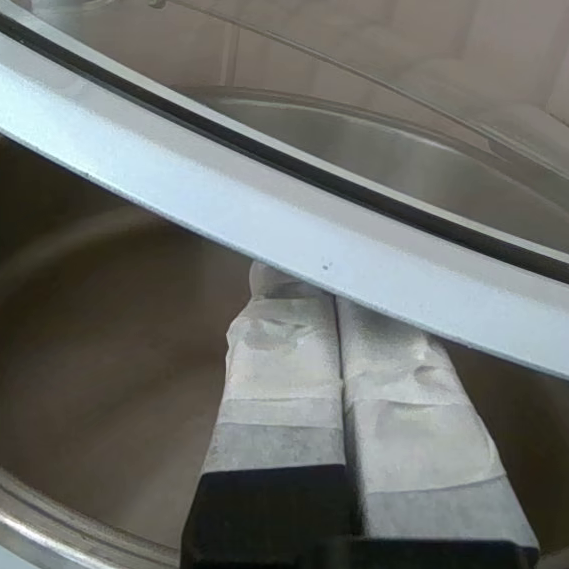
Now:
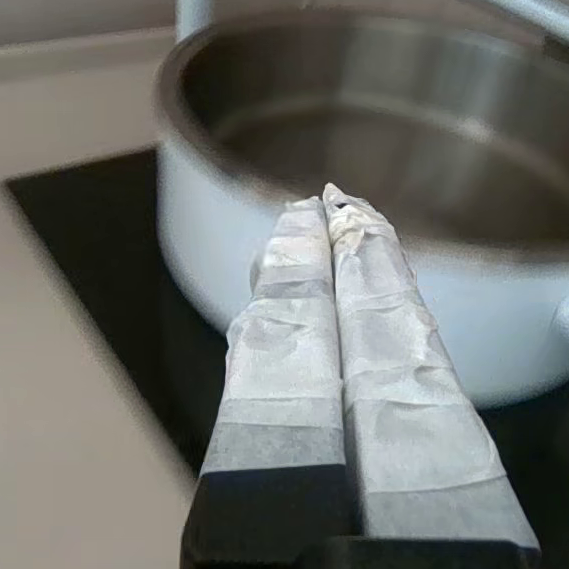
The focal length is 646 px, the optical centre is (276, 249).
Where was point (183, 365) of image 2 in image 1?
out of view
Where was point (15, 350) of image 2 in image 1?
out of view
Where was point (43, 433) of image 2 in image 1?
out of view
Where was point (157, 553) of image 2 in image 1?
out of view
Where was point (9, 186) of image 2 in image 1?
out of view
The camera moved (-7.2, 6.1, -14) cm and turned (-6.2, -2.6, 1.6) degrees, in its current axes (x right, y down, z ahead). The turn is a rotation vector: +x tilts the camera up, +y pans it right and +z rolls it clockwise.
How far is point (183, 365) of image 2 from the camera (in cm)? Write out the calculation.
Same point in image 1: out of view, so can't triangulate
Estimated depth ≈ 35.6 cm
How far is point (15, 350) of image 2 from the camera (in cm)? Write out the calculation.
Same point in image 1: out of view, so can't triangulate
Estimated depth ≈ 35.4 cm
